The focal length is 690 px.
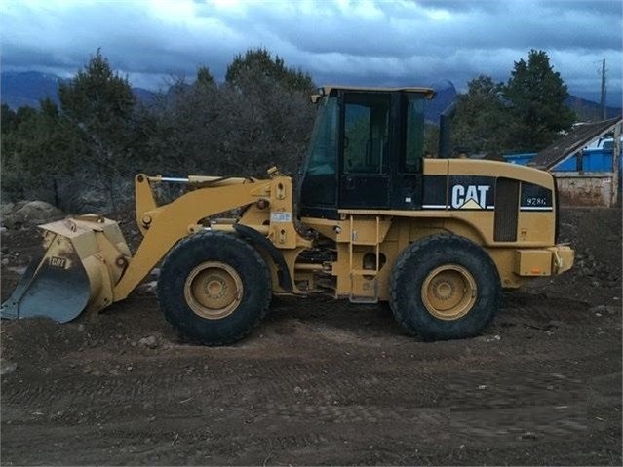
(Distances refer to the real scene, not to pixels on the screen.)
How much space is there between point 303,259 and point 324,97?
179 centimetres

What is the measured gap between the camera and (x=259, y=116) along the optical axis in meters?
16.2

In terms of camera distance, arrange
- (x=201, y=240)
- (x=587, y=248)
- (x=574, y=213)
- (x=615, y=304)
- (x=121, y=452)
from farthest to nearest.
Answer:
(x=574, y=213) → (x=587, y=248) → (x=615, y=304) → (x=201, y=240) → (x=121, y=452)

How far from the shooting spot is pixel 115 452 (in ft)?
15.1

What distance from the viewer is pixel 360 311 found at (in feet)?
27.7

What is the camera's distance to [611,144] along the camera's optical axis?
18594mm

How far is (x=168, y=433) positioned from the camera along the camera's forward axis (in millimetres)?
4887

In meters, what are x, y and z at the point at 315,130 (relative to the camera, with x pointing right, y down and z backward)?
(0.04, -1.14, -7.65)

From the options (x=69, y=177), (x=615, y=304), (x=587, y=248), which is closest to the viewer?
(x=615, y=304)

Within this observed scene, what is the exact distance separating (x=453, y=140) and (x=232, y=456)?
2892 cm

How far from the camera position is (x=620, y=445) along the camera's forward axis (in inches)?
189

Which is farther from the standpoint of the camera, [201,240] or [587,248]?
[587,248]

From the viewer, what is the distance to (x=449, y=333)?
717 cm

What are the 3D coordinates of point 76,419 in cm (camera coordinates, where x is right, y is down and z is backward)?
(-175, 138, -516)

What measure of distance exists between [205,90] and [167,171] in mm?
2140

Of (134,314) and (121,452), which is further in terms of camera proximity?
(134,314)

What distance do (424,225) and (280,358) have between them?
7.17 feet

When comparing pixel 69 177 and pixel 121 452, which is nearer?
pixel 121 452

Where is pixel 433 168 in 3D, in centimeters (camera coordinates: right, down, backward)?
(127, -68, -726)

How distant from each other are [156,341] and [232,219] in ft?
5.78

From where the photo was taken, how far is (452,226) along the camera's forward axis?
7453 millimetres

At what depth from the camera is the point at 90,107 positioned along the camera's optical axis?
17.2m

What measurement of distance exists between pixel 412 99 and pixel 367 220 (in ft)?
4.41
